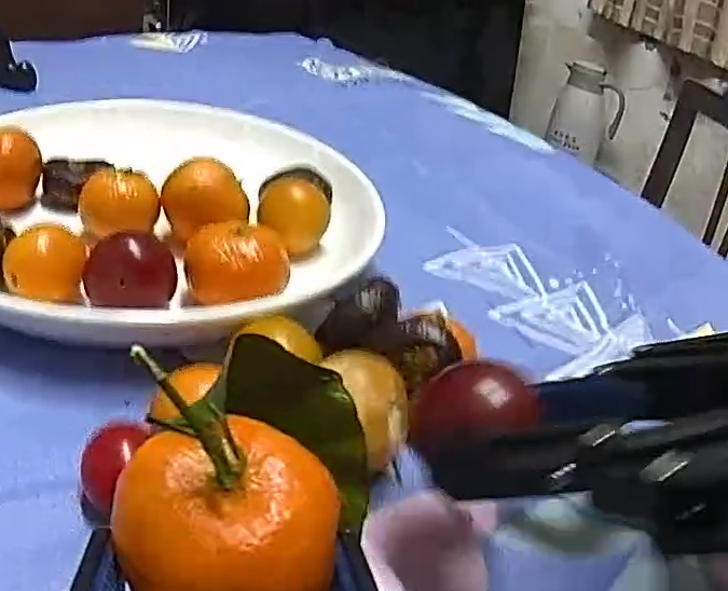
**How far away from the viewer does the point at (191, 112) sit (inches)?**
Roughly 17.0 in.

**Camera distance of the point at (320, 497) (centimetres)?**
It's 10.8 cm away.

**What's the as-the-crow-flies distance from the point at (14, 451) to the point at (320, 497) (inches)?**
It comes to 5.8 in.

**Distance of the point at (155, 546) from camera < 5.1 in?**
Yes

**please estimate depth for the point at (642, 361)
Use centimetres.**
20.5 cm or so.

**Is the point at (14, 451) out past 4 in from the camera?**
Yes

